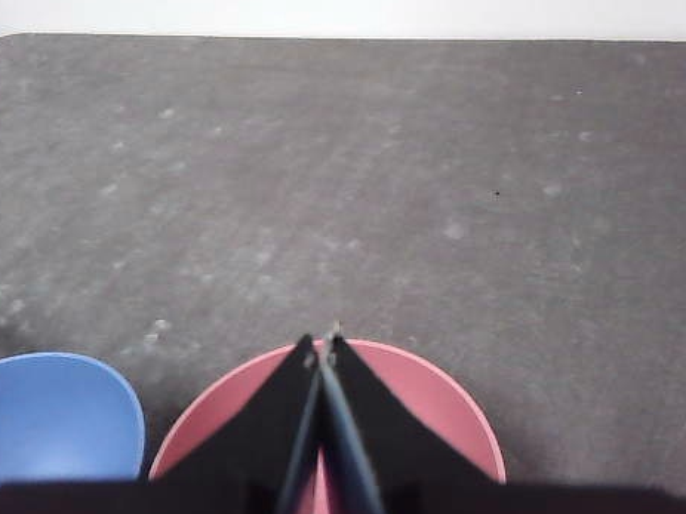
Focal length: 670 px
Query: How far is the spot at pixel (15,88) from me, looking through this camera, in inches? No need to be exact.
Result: 32
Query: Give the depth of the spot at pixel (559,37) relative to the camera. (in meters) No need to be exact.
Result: 0.73
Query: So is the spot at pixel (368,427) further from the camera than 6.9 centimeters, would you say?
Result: Yes.
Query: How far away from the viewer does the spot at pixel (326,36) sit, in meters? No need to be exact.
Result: 0.82
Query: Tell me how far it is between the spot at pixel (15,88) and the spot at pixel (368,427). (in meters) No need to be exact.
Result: 0.87
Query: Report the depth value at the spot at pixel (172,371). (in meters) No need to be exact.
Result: 0.43
